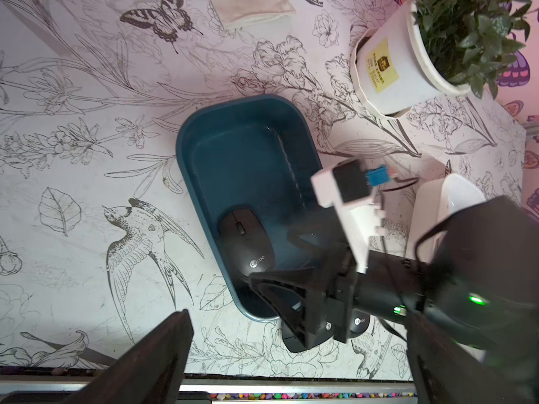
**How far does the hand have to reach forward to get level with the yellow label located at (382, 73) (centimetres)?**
For the fingertips to be even with the yellow label located at (382, 73), the arm must advance 35.1 cm.

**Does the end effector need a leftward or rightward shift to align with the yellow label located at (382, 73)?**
In the photo, the yellow label located at (382, 73) is found to the right of the gripper.

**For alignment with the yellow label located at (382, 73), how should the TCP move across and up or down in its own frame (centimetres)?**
Aligning the claw with the yellow label located at (382, 73) in gripper coordinates takes 13.5 cm right and 9.1 cm up.

